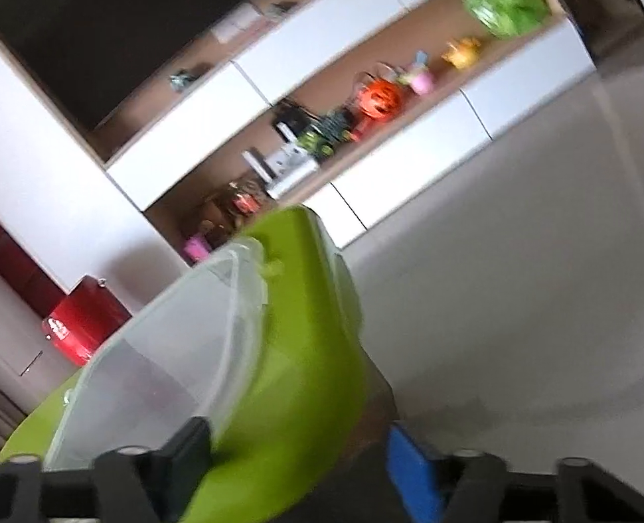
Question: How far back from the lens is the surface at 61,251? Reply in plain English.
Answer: Somewhere near 1.61 m.

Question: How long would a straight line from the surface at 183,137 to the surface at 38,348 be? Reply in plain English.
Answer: They're about 0.97 m apart.

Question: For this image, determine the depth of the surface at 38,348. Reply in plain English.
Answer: Depth: 1.66 m.

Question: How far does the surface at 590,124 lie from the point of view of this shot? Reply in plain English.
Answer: Estimated at 0.46 m.

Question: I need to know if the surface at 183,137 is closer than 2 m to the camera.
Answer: yes

